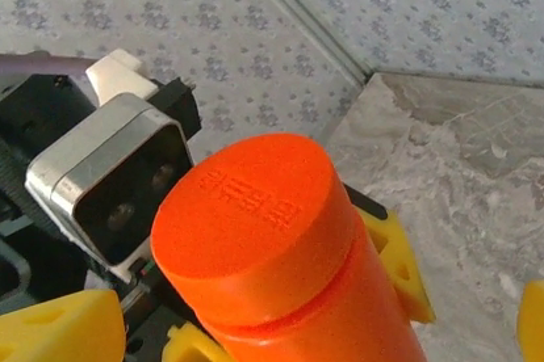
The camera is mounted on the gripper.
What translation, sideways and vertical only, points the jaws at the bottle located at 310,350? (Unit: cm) 0.2 centimeters to the left / 2.2 centimeters down
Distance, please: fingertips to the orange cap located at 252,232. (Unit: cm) 2.1 centimeters
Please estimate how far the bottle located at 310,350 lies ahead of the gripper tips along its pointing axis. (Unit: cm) 1.0 centimeters
